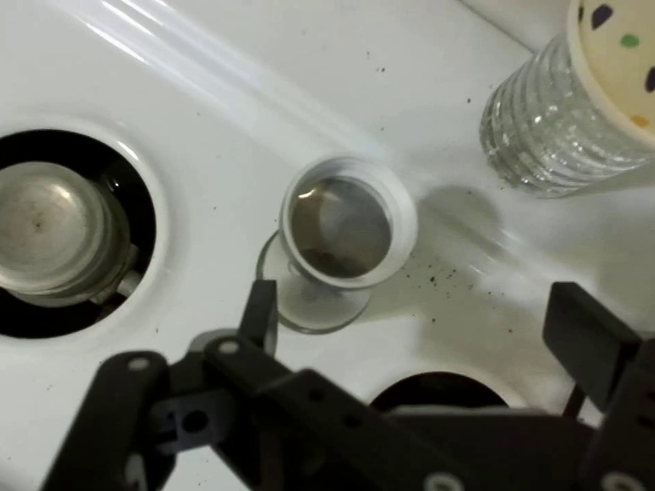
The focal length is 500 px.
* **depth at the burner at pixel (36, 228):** 22.1 cm.
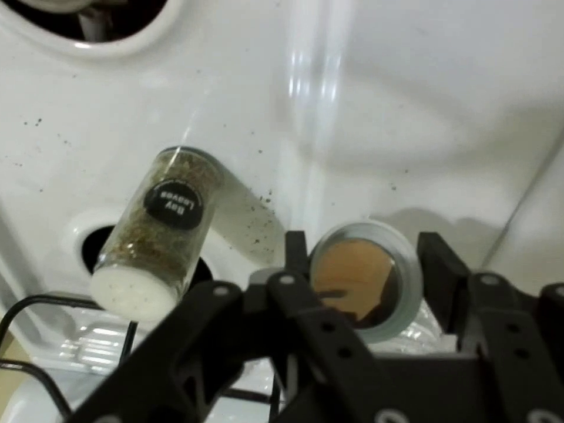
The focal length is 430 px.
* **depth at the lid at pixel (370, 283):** 17.0 cm.
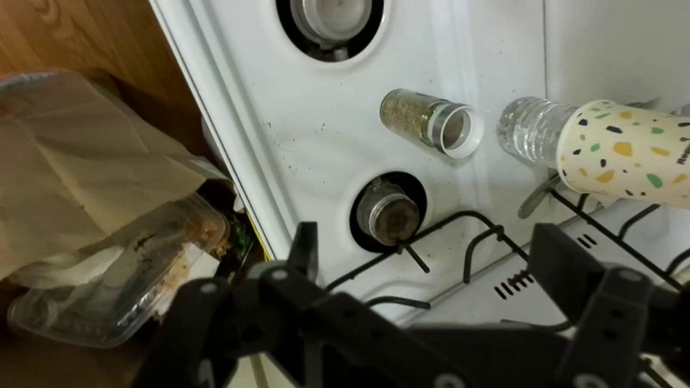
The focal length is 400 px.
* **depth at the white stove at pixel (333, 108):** 38.2 cm.
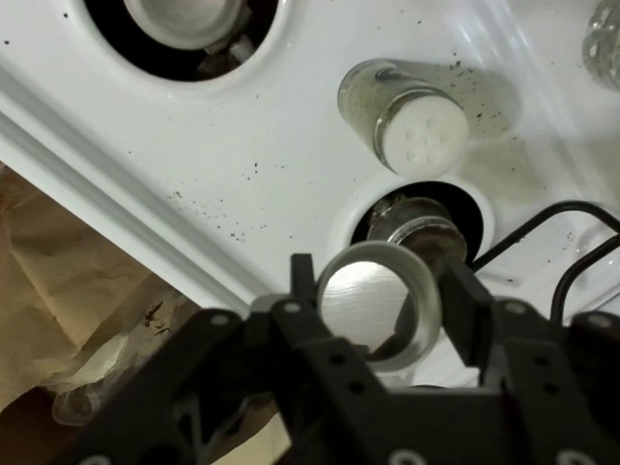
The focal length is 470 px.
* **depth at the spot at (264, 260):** 33.8 cm.
